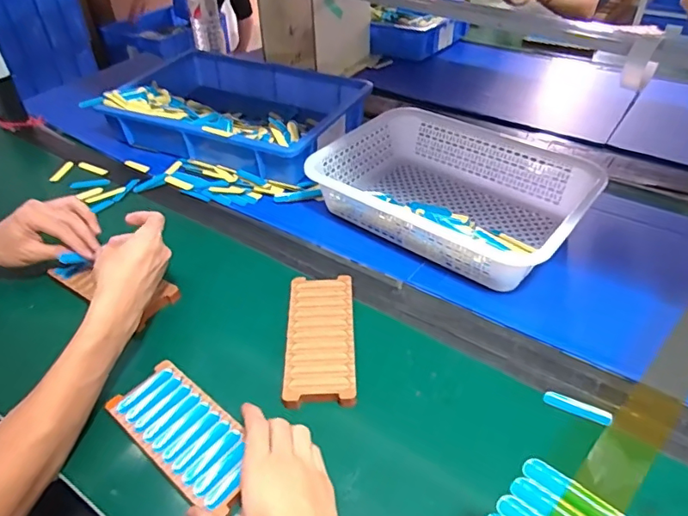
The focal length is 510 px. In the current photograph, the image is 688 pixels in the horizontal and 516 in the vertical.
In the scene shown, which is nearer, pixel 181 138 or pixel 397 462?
pixel 397 462

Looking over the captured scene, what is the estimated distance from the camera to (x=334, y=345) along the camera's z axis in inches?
21.67

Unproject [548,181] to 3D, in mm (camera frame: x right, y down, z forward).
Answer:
(302, -113, 747)

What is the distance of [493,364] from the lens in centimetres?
54.3

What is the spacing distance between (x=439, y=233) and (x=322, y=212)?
197mm

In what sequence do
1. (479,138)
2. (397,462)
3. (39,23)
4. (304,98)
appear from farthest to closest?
1. (39,23)
2. (304,98)
3. (479,138)
4. (397,462)

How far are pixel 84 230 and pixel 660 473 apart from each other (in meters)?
0.67

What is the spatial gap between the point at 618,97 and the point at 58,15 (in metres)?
2.32

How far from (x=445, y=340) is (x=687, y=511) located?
0.839 feet

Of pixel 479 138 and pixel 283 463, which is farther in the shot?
pixel 479 138

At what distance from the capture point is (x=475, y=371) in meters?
0.54

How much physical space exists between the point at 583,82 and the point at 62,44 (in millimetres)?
2292

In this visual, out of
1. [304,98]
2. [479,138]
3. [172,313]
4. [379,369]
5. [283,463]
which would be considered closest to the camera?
[283,463]

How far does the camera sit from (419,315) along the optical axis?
0.59m

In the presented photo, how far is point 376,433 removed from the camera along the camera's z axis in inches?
19.39

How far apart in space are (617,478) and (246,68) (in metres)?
1.00

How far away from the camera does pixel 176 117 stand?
0.88 m

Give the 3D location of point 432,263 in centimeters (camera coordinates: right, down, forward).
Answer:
(11.6, 0.7, 66.8)

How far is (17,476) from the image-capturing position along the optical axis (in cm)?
42.0

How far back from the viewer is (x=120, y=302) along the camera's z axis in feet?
1.64

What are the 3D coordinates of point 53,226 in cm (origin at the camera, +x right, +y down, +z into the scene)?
(-35.7, -3.9, 62.3)

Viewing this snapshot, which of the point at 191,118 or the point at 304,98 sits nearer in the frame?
the point at 191,118

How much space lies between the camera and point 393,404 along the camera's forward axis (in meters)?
0.51
